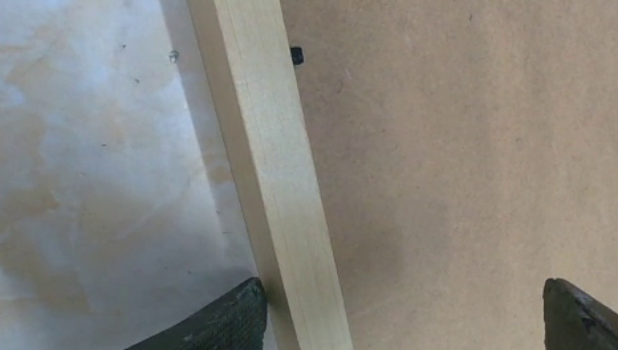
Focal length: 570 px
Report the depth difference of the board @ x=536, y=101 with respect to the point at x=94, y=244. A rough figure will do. ~60 millimetres
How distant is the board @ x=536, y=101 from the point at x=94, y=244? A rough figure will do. ~146 millimetres
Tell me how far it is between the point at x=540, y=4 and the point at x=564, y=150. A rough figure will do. ~54 millimetres
